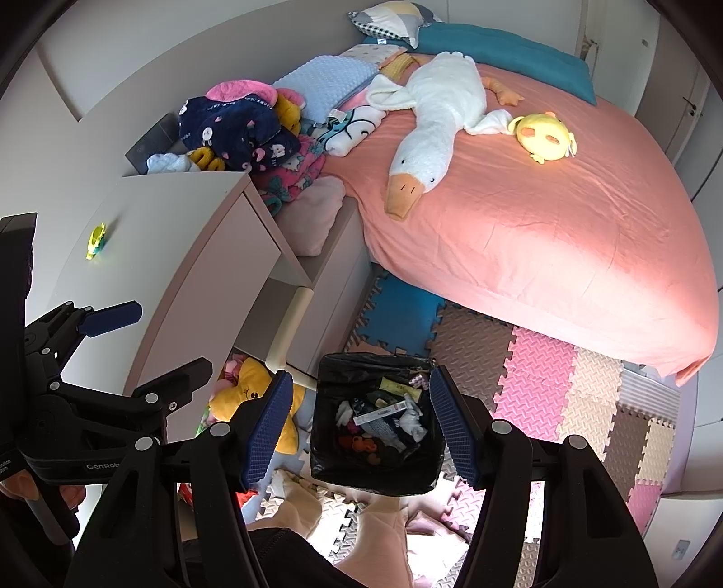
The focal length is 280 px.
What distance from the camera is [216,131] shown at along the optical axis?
46.5cm

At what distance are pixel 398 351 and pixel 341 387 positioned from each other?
0.863 ft

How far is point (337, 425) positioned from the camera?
2.723 ft

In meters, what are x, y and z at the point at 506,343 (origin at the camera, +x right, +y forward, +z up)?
(0.526, 0.900, -0.142)

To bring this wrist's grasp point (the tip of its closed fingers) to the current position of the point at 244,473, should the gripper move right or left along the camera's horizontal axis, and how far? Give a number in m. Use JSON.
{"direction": "left", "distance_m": 0.034}

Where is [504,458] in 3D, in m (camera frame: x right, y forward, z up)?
(0.040, 0.061, -0.043)

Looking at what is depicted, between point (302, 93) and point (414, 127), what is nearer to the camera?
point (302, 93)

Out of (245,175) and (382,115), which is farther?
(382,115)

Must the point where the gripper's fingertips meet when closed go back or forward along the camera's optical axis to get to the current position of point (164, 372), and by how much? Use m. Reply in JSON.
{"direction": "forward", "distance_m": 0.148}

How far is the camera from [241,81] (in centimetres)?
50.5

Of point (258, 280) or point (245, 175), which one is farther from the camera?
point (258, 280)

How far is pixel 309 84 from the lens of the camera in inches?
25.78

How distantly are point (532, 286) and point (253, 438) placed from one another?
0.798 m

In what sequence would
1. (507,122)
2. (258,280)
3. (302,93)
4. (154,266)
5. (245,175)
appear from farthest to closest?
(507,122)
(302,93)
(258,280)
(245,175)
(154,266)

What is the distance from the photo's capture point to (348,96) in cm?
69.4

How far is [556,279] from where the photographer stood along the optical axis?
2.002 ft

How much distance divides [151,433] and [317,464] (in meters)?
0.656

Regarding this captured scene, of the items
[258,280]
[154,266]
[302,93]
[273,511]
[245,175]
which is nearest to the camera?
[154,266]

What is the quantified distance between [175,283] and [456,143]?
0.783 metres

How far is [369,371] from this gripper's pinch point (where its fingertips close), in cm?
69.2

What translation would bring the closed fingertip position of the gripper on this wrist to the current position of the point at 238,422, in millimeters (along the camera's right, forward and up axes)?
(-43, -48, -4)

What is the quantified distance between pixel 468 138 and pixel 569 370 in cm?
89.2

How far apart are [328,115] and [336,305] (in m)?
0.558

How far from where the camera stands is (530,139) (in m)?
0.617

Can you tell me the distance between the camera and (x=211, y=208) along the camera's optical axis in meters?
0.299

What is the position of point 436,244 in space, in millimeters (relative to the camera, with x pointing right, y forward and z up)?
(204, 720, 159)

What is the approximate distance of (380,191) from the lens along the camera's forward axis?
0.665 meters
